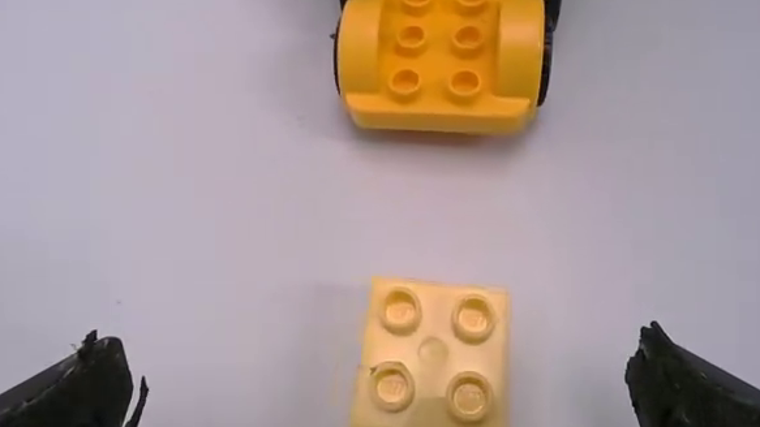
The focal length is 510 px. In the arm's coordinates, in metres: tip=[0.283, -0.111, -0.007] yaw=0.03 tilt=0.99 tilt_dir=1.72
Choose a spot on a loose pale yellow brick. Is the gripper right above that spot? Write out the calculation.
Loose pale yellow brick: at (429, 413)
Spot straight below the gripper: (387, 378)
Error right in the picture ≈ 0.008 m
Error up in the picture ≈ -0.007 m
Picture right, in the arm's axes = (cos(yaw), sin(yaw)) = (cos(0.03), sin(0.03)) = (1.000, 0.030)
Picture up, in the arm's axes = (-sin(yaw), cos(yaw)) = (-0.030, 1.000)
Move = error right × picture right + error up × picture up = 0.008 × (1.000, 0.030) + (-0.007) × (-0.030, 1.000) = (0.008, -0.007) m
Target = tip + move = (0.283, -0.111) + (0.008, -0.007) = (0.291, -0.118) m
Distance to move = √(0.008² + (-0.007)²) = 0.011 m
Lined up (within 0.02 m)? 0.011 < 0.02, so yes
